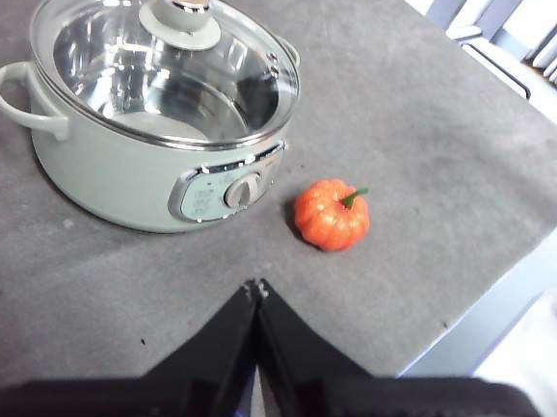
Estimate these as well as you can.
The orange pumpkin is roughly 82 mm across.
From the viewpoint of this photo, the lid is 467 mm away.
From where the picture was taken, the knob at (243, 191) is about 409 mm away.
